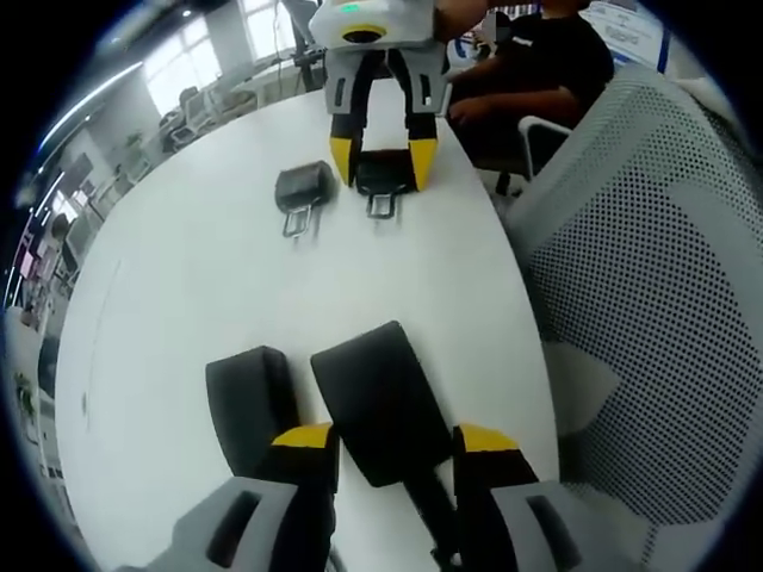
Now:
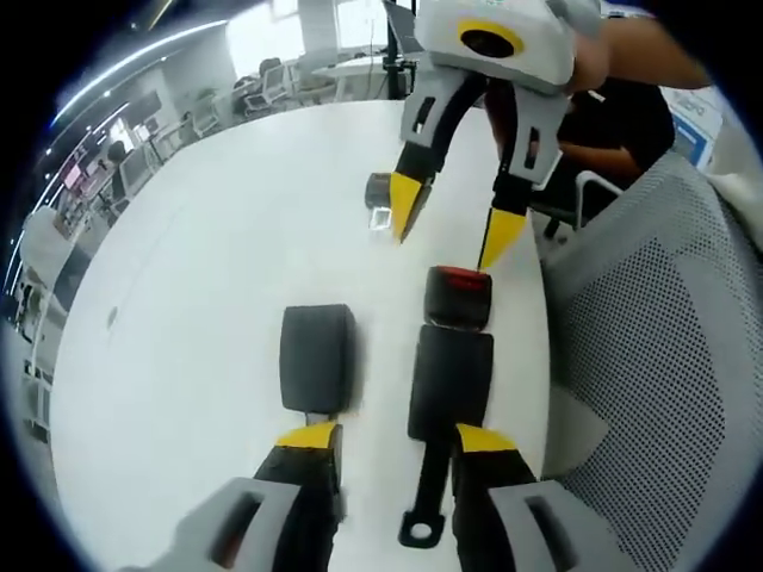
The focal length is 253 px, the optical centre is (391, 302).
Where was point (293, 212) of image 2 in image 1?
[210, 242]
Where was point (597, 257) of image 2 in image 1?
[566, 198]
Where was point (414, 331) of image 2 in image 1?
hidden
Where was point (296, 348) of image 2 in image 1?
[228, 404]
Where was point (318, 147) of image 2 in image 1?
[231, 162]
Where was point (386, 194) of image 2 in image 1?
[298, 191]
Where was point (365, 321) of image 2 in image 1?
[299, 349]
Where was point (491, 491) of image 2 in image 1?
on the gripper
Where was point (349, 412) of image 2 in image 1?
hidden
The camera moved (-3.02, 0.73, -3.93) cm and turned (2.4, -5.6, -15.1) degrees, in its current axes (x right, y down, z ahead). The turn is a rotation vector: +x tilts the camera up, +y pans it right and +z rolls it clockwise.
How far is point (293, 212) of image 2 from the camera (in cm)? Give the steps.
Match in image 1: (210, 242)
Lens distortion: too large to triangulate
Estimated depth ~ 26.4 cm
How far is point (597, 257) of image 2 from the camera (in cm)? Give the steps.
Match in image 1: (566, 198)
Lens distortion: too large to triangulate
Estimated depth ~ 16.5 cm
